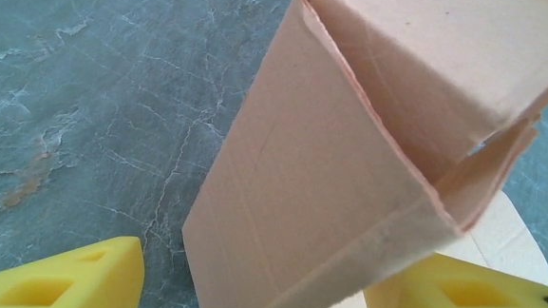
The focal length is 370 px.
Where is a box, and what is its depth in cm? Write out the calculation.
Position in the image: (328, 172)
Edges: (247, 95), (482, 213)
Size in the image = √((482 − 247)² + (213 − 95)²) = 263 px
Physical size ≈ 4.8 cm
Distance from the camera = focal length × physical size / size in the image = 370 × 4.8 / 263 = 6.8 cm
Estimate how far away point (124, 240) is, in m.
0.086
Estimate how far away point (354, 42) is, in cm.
5.9
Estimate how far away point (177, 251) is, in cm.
13.9
